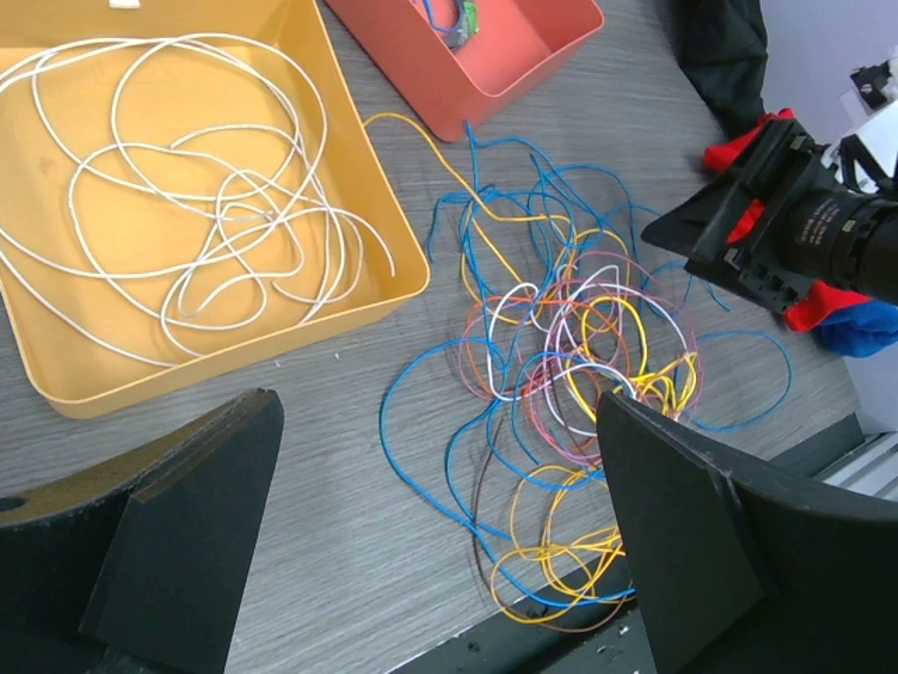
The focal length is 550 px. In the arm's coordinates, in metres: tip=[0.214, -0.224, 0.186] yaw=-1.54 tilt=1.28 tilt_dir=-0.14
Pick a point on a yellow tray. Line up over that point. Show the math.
Yellow tray: pixel (225, 362)
Going straight down, the gripper lands at: (278, 472)
Error right in the image ≈ -0.038 m
Error up in the image ≈ 0.045 m
Image right, in the arm's axes = (cos(yaw), sin(yaw)) = (cos(-1.54), sin(-1.54)) = (0.031, -1.000)
Image up, in the arm's axes = (-sin(yaw), cos(yaw)) = (1.000, 0.031)
Move = error right × image right + error up × image up = -0.038 × (0.031, -1.000) + 0.045 × (1.000, 0.031) = (0.044, 0.039) m
New position = tip + move = (0.214, -0.224) + (0.044, 0.039) = (0.258, -0.185) m
Distance to move = √(0.044² + 0.039²) = 0.059 m
Lined up already (within 0.02 m)? 0.059 ≥ 0.02, so no
